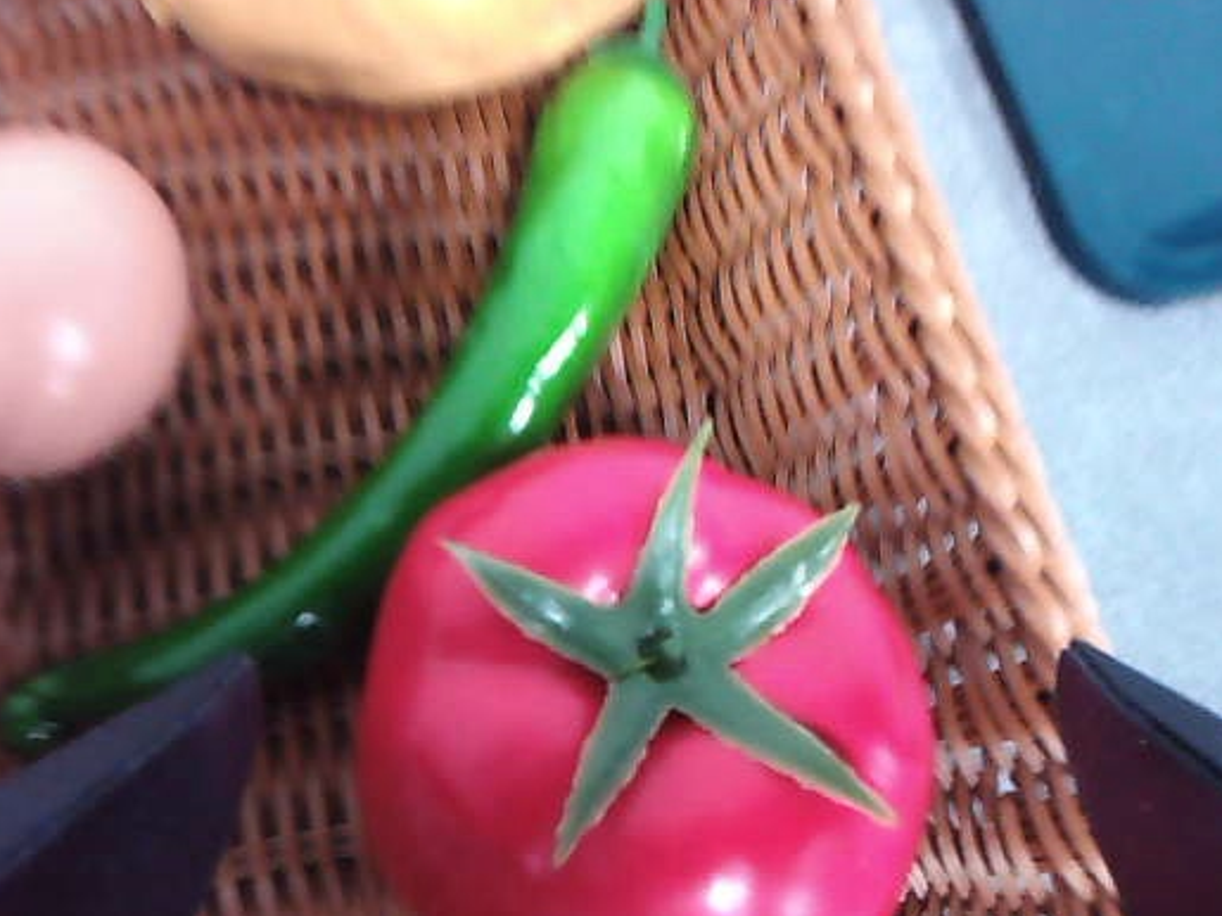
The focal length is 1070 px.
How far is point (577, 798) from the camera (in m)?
0.121
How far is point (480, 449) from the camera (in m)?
0.182
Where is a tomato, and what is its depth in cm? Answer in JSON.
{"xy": [648, 715], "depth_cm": 12.9}
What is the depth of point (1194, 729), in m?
0.099
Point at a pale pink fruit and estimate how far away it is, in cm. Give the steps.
Location: (32, 302)
Opposite edges: (40, 129), (40, 478)
Size in pixels = 478 - 129 = 349 px
True size ~ 5.6 cm
Depth = focal length * true size / size in pixels = 1070 * 5.6 / 349 = 17.2 cm
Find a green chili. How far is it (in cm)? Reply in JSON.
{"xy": [527, 321], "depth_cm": 18.7}
